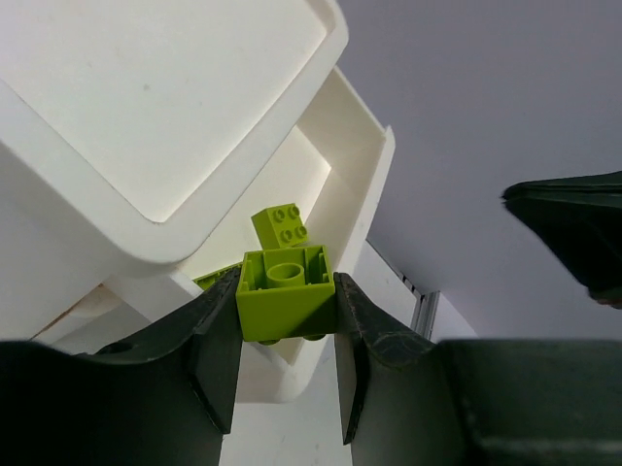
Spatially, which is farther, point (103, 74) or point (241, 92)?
point (241, 92)

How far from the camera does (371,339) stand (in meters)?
0.080

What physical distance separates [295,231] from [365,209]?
0.055 metres

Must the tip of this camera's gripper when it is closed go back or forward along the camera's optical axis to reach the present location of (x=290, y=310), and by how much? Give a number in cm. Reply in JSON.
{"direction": "back", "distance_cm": 2.4}

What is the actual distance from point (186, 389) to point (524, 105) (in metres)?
0.565

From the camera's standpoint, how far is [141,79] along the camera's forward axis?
0.169 metres

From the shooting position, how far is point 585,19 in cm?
42.2

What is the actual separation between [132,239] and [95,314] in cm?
9.8

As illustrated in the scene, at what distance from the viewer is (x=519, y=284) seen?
0.694 meters

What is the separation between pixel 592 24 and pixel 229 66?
44.4cm

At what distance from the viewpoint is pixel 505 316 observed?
75.5 centimetres

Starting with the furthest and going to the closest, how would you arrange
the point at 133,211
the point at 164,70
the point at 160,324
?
the point at 164,70, the point at 133,211, the point at 160,324

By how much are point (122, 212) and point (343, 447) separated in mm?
458

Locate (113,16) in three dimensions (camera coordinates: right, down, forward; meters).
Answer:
(-0.085, -0.099, 0.169)

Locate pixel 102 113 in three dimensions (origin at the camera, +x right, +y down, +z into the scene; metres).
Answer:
(-0.080, -0.049, 0.151)

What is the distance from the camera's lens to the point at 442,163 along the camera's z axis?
59.2 centimetres

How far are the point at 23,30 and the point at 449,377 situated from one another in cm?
18.0

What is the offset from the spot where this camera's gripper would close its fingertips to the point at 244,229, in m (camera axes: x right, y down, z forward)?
(-0.038, -0.022, 0.133)

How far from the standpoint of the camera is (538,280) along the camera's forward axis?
67.3 cm

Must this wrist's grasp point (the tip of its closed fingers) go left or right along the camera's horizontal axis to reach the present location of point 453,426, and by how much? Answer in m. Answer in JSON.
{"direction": "right", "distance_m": 0.020}

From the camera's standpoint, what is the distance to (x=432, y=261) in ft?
2.383

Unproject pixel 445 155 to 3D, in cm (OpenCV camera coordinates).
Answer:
(21.7, -12.4, 58.2)

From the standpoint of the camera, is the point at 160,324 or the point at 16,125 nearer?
the point at 160,324

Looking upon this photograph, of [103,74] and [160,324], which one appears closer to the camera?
[160,324]

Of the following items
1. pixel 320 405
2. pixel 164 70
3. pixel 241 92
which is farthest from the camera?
pixel 320 405

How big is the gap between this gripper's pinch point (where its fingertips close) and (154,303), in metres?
0.081

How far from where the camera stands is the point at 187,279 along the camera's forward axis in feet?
0.559
